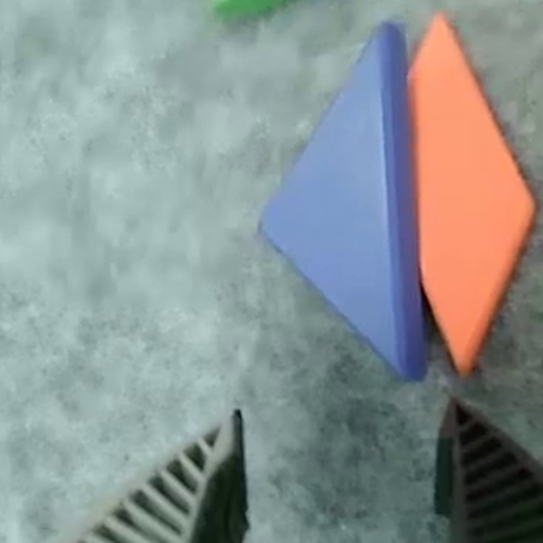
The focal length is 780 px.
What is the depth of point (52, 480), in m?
0.153
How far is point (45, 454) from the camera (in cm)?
15.4
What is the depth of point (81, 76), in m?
0.173
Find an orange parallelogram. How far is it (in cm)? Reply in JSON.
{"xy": [468, 208], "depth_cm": 13.4}
